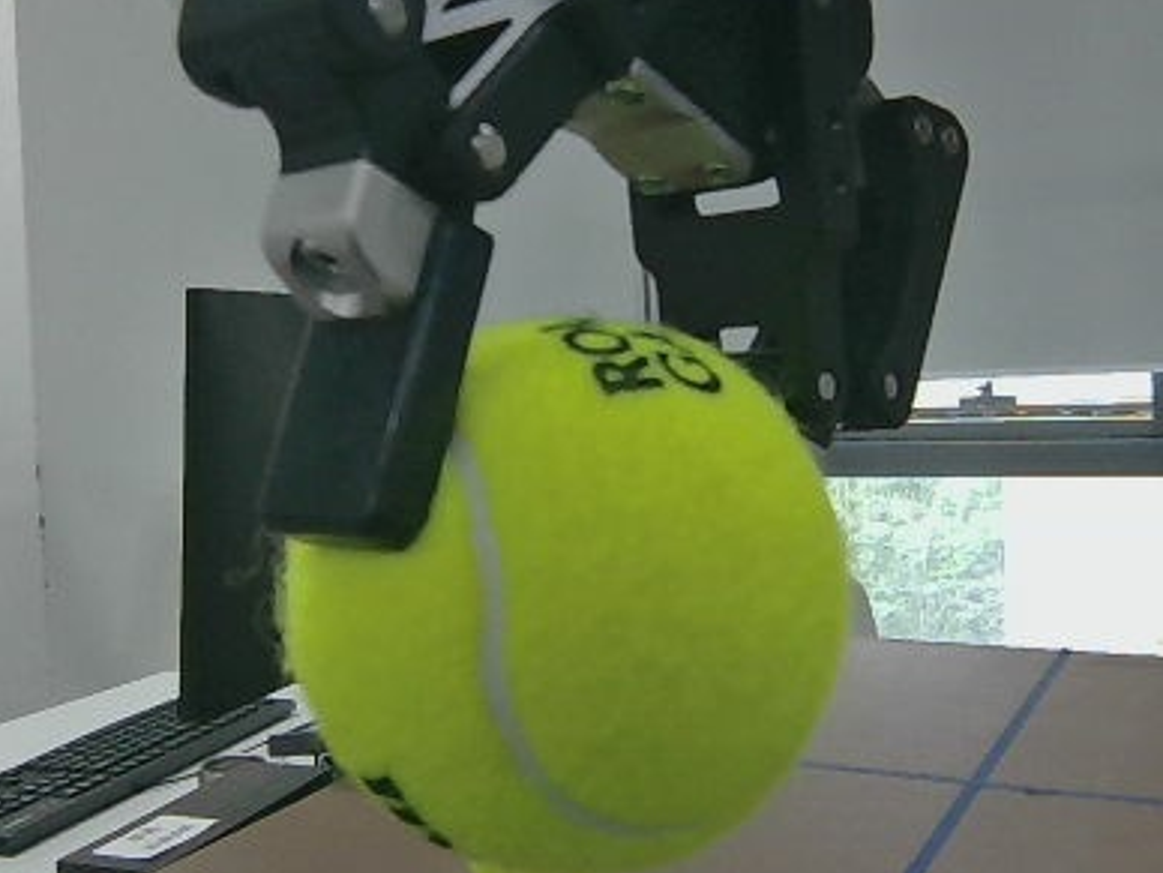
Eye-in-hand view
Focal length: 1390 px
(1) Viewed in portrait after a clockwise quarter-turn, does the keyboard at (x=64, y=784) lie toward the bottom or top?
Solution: top
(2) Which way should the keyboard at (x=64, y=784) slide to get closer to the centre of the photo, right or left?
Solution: right
